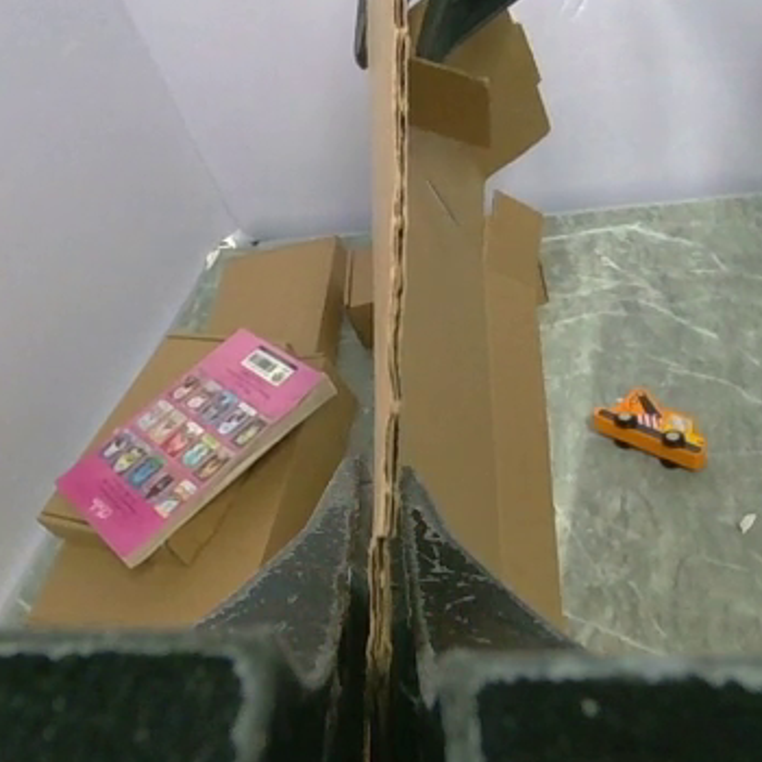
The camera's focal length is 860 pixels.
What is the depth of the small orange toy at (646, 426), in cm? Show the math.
Real size ≈ 8.3 cm
Opposite edges: (613, 405), (706, 465)
Apparent size = √((706 - 613)² + (465 - 405)²) = 111 px
Depth = focal length × real size / apparent size = 860 × 8.3 / 111 = 64.3 cm
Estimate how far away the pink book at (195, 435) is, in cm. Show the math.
Real size ≈ 19.5 cm
Opposite edges: (93, 526), (288, 355)
Apparent size = √((288 - 93)² + (526 - 355)²) = 259 px
Depth = focal length × real size / apparent size = 860 × 19.5 / 259 = 64.7 cm
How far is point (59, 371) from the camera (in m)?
0.818
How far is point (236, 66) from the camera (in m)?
0.905
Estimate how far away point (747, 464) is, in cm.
60.5
